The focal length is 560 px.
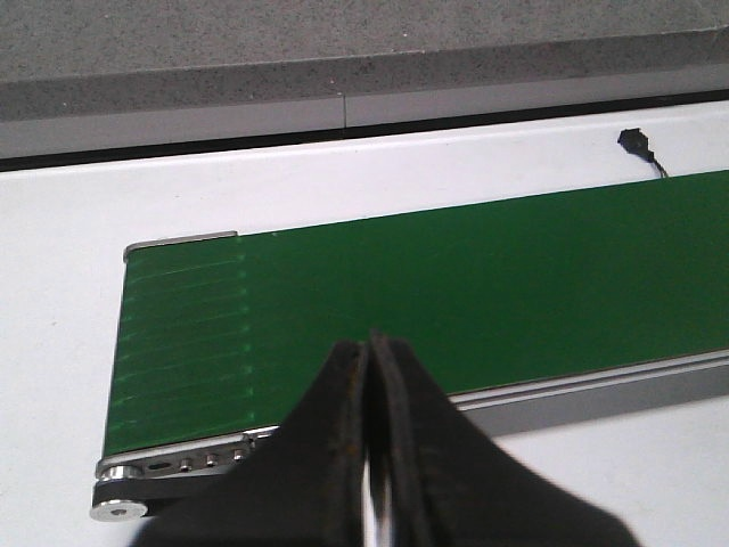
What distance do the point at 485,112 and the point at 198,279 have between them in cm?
36.8

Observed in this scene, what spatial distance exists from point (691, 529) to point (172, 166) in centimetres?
51.3

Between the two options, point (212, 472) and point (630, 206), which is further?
point (630, 206)

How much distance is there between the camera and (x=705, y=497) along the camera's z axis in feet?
1.155

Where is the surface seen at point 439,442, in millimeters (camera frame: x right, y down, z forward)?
(10, 26, 76)

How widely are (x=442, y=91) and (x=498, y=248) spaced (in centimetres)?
23.4

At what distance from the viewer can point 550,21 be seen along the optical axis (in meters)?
0.557

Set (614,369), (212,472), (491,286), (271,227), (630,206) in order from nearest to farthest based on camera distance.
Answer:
(212,472) → (614,369) → (491,286) → (630,206) → (271,227)

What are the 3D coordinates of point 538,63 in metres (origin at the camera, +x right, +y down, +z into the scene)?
(0.168, -0.180, 0.547)

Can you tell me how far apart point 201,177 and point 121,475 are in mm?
320

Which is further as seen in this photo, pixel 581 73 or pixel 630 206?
pixel 581 73

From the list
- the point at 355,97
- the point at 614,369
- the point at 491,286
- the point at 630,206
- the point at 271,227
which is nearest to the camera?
the point at 614,369

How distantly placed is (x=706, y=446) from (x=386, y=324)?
0.230 metres

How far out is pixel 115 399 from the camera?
32.3 centimetres

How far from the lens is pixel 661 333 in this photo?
34.9 cm

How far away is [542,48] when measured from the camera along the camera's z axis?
535mm

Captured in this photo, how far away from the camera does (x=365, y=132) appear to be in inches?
23.35

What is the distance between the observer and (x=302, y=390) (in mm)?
326

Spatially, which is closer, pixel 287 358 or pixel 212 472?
pixel 212 472

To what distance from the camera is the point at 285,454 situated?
7.3 cm

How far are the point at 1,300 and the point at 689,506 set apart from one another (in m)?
0.518

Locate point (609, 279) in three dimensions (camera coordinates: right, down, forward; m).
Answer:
(0.164, 0.021, 0.377)

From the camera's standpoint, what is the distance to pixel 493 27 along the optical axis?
0.548 metres
